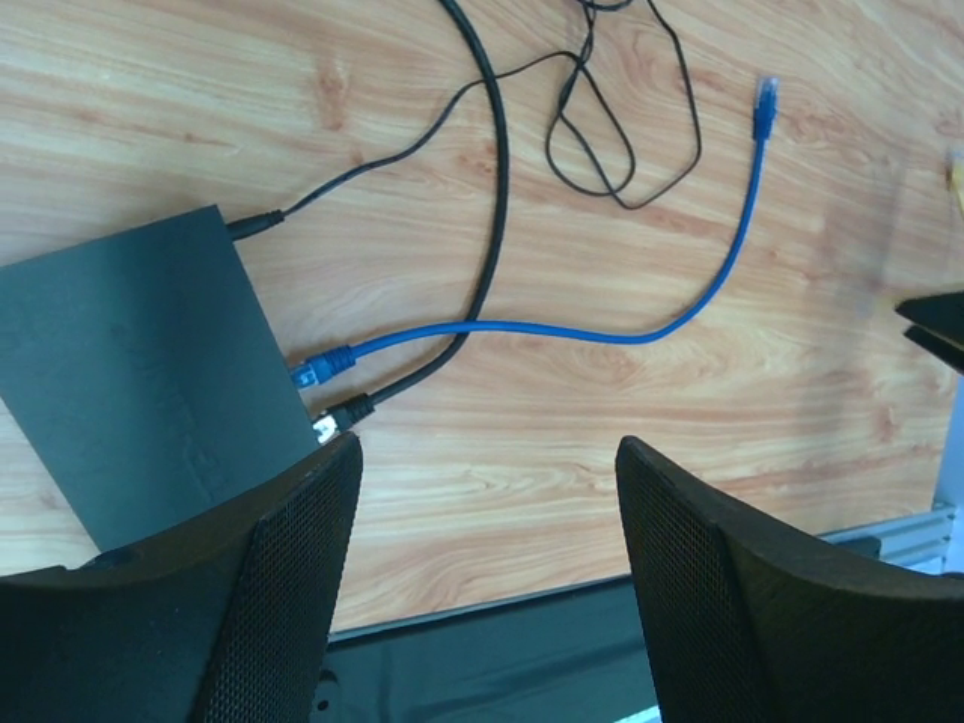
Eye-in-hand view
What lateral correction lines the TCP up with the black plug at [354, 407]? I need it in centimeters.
left: 6.9 centimeters
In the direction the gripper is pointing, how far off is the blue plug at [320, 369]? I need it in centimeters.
10.2 centimeters
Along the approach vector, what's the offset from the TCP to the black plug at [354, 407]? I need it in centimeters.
9.6 centimeters
